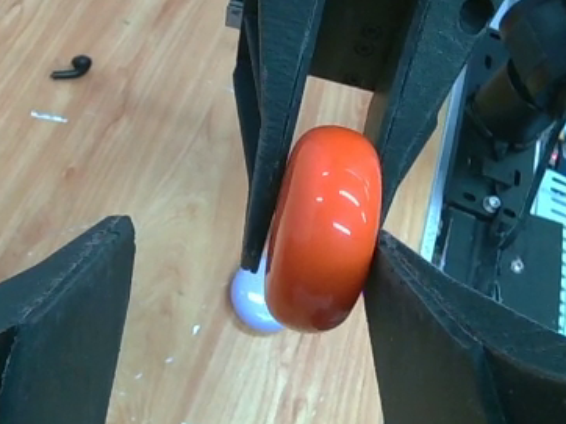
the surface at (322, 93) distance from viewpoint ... 20 in
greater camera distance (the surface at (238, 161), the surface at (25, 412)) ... the surface at (238, 161)
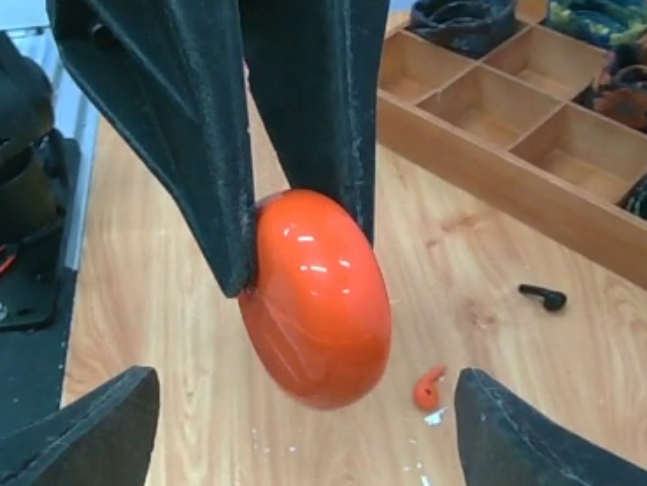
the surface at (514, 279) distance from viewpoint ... 19 in
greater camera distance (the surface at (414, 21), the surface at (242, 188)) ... the surface at (414, 21)
